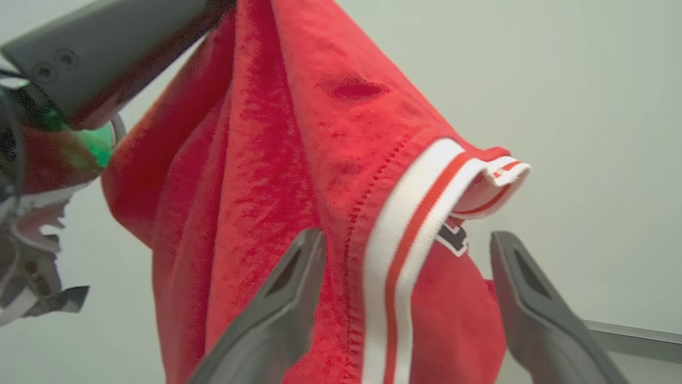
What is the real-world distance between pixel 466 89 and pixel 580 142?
20.1 centimetres

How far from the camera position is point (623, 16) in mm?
526

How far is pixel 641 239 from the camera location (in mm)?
601

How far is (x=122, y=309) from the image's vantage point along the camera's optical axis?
0.69 metres

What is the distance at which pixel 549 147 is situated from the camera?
63.6 centimetres

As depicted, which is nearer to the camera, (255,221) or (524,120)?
(255,221)

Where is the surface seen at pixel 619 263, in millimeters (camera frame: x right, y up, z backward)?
(464, -119, -632)

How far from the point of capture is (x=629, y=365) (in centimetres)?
66.5

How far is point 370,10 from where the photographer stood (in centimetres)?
72.4

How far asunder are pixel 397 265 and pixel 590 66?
0.61 m

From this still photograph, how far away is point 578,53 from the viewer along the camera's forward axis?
0.57m

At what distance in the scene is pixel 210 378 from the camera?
0.233 ft

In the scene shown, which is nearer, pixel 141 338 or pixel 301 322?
pixel 301 322

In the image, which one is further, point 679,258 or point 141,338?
point 141,338

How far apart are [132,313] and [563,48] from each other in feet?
2.61

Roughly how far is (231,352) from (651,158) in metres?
0.69

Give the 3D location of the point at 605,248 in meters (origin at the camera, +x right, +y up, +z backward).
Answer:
(0.442, -0.093, -0.636)
